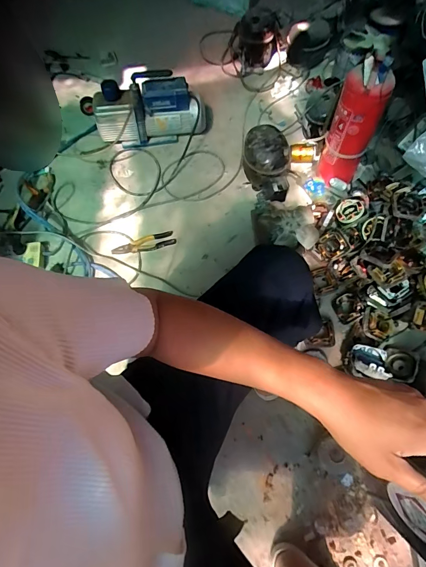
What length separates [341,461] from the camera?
0.790 metres

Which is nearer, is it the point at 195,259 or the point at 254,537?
the point at 254,537

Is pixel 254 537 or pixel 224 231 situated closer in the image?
pixel 254 537

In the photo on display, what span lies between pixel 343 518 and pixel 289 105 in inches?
55.13

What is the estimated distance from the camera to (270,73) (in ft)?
4.843

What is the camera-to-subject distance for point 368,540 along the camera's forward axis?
774mm

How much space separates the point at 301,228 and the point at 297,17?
3.442 feet

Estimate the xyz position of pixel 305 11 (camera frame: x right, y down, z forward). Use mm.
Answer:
(381, -1125, 1447)

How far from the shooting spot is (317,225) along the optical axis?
3.474 feet

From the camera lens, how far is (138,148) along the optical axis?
1.291 metres

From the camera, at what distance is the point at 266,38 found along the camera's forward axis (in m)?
1.366

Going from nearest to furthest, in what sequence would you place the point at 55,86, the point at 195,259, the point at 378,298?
the point at 378,298 < the point at 195,259 < the point at 55,86

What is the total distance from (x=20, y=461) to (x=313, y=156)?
1.254 metres

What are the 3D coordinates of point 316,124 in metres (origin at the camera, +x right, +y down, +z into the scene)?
(0.362, -0.555, 1.222)

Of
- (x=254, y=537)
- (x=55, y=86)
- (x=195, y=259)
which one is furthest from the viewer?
(x=55, y=86)

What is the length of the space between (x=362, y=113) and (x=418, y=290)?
51.0 centimetres

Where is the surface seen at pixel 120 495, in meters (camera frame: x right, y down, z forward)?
(-0.072, 0.165, 0.274)

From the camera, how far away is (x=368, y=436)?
29.4 centimetres

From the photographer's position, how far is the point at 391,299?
0.937 meters

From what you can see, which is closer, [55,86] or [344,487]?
[344,487]

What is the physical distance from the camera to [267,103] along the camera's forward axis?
4.715 feet

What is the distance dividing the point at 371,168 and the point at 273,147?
0.420 m

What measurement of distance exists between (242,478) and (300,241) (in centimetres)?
66.2
